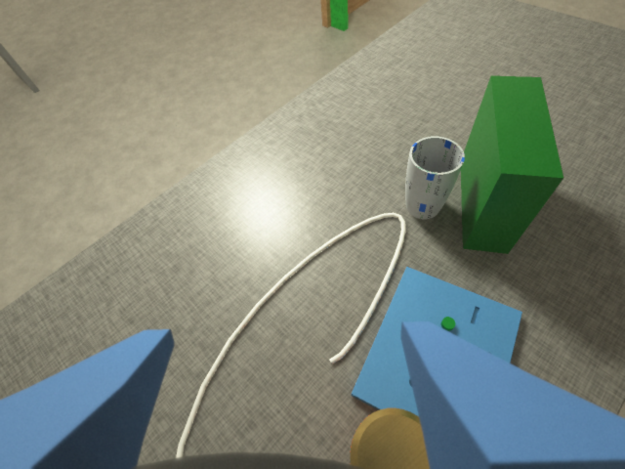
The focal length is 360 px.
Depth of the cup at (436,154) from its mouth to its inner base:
8.1 cm
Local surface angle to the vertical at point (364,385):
90°
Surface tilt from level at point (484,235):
90°
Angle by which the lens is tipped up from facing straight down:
33°
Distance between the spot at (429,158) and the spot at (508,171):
12.0 cm
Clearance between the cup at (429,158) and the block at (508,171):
1.9 cm
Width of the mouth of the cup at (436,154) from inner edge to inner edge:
5.1 cm
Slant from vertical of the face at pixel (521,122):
90°
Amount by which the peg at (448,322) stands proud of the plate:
0.6 cm
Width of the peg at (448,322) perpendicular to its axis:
1.3 cm
